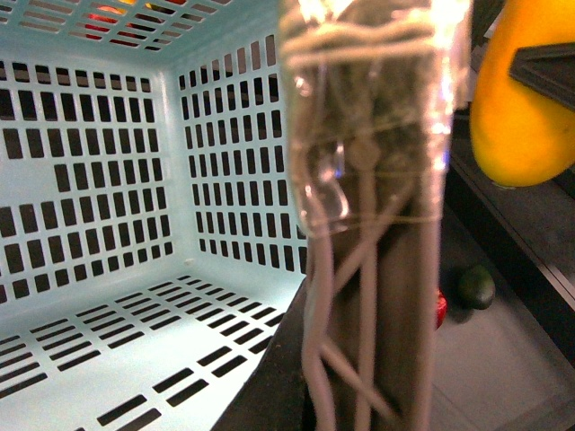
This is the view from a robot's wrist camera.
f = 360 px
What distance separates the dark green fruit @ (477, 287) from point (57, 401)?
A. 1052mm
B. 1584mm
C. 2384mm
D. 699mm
D
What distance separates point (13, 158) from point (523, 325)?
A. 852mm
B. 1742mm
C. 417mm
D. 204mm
A
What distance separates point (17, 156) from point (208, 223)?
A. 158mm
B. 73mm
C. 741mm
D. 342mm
A
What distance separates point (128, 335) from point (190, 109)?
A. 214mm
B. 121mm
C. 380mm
A
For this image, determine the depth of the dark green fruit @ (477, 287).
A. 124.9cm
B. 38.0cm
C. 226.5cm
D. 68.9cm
D
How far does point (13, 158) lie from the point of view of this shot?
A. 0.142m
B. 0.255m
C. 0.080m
B
